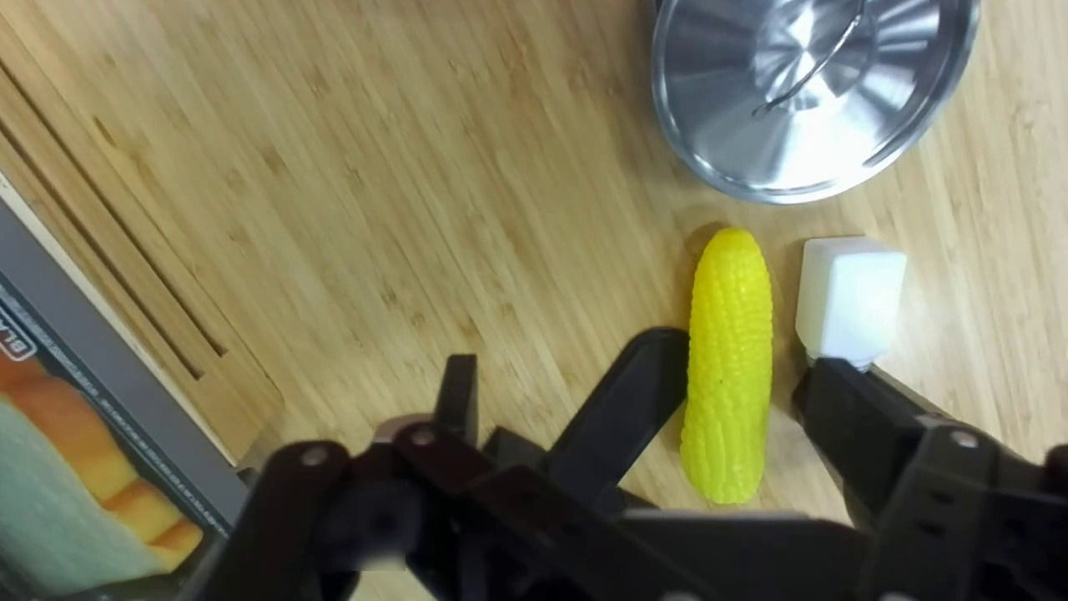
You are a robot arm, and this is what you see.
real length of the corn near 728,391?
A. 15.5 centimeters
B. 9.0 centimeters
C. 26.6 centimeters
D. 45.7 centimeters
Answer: A.
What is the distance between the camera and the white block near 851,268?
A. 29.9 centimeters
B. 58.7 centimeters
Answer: A.
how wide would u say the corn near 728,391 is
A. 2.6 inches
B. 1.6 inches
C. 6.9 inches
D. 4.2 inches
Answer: B.
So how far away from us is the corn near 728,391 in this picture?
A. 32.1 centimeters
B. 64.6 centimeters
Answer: A.
